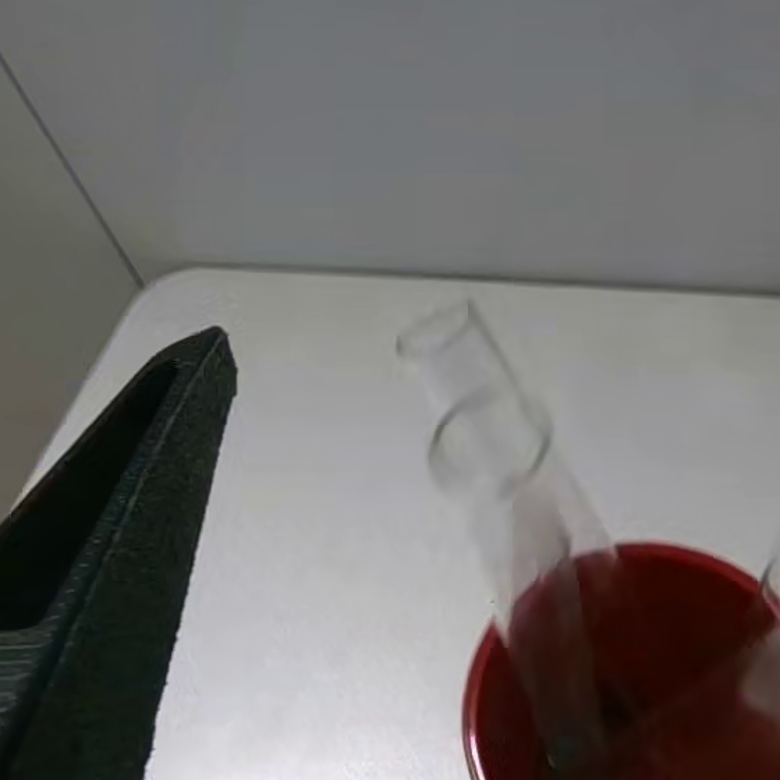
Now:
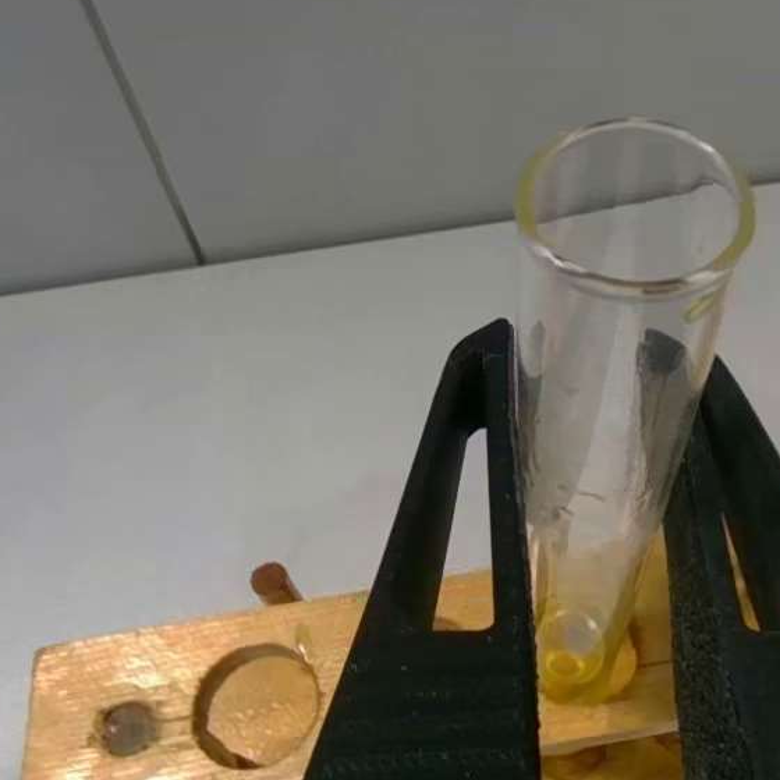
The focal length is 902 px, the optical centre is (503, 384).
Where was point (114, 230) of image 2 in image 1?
out of view
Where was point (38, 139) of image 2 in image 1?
out of view
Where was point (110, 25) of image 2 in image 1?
out of view
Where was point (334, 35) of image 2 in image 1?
out of view
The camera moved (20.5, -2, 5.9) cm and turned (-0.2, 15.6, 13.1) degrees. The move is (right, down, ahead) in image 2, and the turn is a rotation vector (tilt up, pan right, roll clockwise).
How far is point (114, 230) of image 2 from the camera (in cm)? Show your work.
Same point in image 1: out of view, so can't triangulate
Depth ≈ 33.5 cm
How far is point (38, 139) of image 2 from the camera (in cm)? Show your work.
Same point in image 1: out of view, so can't triangulate
Depth ≈ 29.8 cm
